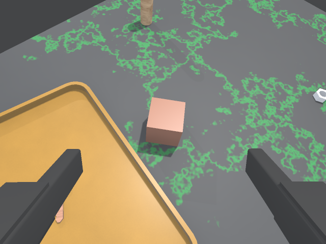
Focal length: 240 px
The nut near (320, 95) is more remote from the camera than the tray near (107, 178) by 2.9 inches.
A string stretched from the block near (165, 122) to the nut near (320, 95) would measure 8.9 inches.
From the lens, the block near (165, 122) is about 9.8 inches away.
